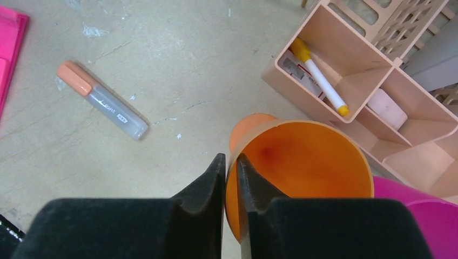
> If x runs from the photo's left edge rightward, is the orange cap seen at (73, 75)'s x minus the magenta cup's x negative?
yes
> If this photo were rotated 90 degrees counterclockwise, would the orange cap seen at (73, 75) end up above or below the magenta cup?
below
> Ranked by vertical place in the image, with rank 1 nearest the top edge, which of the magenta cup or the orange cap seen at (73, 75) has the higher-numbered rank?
the magenta cup
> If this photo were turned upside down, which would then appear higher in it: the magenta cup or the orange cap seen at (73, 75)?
the magenta cup
